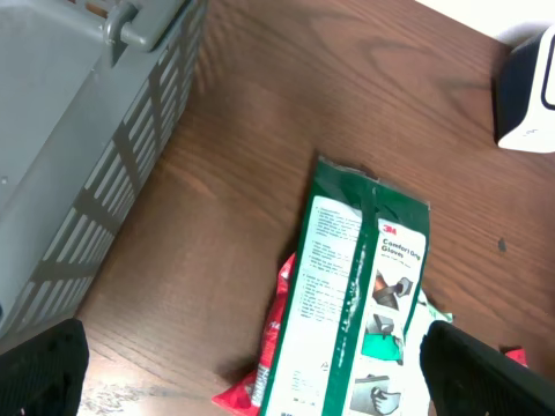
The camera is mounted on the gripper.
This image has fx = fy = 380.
the depth at pixel (275,47) in cm? No need to be exact. Write numbers in words.

forty-four centimetres

the depth at pixel (23,106) in cm? No need to be exact. Write numbers in words.

thirty-six centimetres

the depth at pixel (384,17) in cm? No need to be exact. Write numbers in words.

forty-nine centimetres

the depth at pixel (465,288) in cm? No need to be exact. Write numbers in words.

forty-three centimetres

the depth at pixel (274,356) in cm? No need to be exact. Write numbers in words.

thirty-two centimetres

